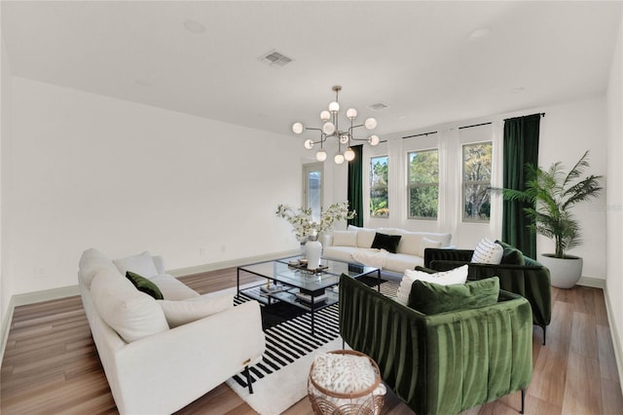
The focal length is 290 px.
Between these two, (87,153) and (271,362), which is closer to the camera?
(271,362)

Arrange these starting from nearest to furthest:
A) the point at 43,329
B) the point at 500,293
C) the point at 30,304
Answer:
the point at 500,293
the point at 43,329
the point at 30,304

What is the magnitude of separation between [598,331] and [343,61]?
372 centimetres

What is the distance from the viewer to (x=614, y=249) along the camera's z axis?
9.57 feet

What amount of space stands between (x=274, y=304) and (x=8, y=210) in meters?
3.11

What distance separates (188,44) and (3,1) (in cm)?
129

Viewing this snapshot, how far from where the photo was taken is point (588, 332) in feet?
9.20

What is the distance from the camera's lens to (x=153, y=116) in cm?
468

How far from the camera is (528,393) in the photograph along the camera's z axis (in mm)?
1975

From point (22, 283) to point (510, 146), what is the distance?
7.39 m

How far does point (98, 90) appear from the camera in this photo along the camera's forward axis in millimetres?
3943

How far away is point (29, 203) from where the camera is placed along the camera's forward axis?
12.1 feet

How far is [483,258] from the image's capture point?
2.94 meters

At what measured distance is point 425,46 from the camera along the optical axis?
107 inches

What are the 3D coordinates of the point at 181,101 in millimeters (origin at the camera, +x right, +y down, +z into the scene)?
(-1992, -1619, 4395)

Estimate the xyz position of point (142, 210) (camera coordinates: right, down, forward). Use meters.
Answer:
(-2.72, 0.05, 4.62)

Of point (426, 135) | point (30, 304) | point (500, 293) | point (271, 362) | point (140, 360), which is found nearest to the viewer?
point (140, 360)

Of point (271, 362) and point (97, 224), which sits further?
point (97, 224)

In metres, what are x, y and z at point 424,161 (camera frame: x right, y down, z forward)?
(2.37, -0.97, 6.00)

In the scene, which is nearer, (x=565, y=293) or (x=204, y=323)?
(x=204, y=323)

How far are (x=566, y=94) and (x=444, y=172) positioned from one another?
2045 millimetres

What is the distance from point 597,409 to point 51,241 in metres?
5.73

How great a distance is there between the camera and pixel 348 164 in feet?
23.6
